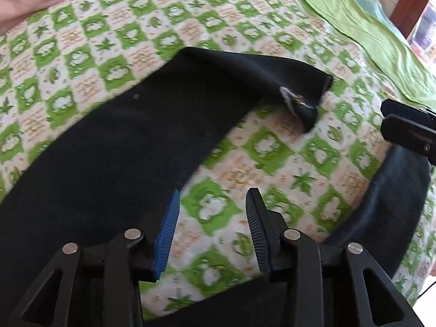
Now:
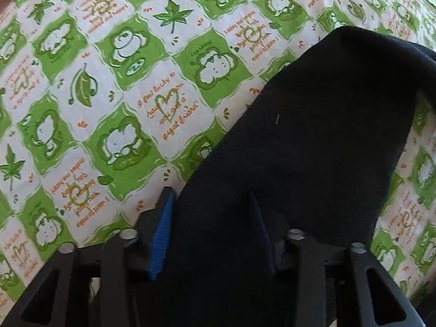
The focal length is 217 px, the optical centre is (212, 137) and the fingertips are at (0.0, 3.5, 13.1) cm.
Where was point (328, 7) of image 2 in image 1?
[203, 40]
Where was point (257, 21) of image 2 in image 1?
[149, 50]
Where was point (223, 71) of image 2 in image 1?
[120, 75]
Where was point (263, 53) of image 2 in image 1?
[145, 67]
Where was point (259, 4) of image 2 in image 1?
[155, 41]
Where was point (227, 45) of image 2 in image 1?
[126, 63]
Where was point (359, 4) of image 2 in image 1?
[234, 36]
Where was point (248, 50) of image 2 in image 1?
[137, 66]
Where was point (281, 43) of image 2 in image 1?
[159, 62]
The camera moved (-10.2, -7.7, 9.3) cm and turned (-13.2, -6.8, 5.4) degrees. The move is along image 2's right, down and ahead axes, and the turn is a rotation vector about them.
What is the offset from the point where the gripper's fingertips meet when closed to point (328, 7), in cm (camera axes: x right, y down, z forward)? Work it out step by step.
Same point in image 1: (203, 40)
Lens distortion: too large to triangulate
Depth ~ 15.1 cm
Right of the camera ~ 10.7 cm
Down from the camera ~ -11.8 cm
From the fingertips = (right, down, depth) - fingertips = (10.7, -11.8, 15.1) - (0.0, 3.5, 13.1) = (10.7, -15.3, 2.0) cm
Between the fingers? no
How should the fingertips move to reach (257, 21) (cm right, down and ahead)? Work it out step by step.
Same point in image 1: (149, 50)
Lens distortion: too large to triangulate
Depth ~ 14.7 cm
Right of the camera ~ 3.5 cm
Down from the camera ~ -8.9 cm
From the fingertips = (right, down, depth) - fingertips = (3.5, -8.9, 14.7) - (0.0, 3.5, 13.1) = (3.5, -12.4, 1.6) cm
Between the fingers? no
